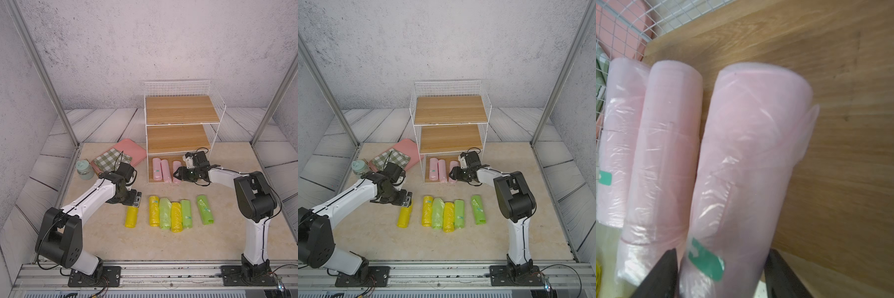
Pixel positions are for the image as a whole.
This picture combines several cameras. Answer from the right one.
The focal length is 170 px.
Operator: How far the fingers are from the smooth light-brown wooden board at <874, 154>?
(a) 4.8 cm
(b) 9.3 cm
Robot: (b) 9.3 cm
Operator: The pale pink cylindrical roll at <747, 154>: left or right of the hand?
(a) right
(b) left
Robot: (a) right
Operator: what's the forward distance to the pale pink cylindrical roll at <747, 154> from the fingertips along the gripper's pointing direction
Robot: 0.7 cm.
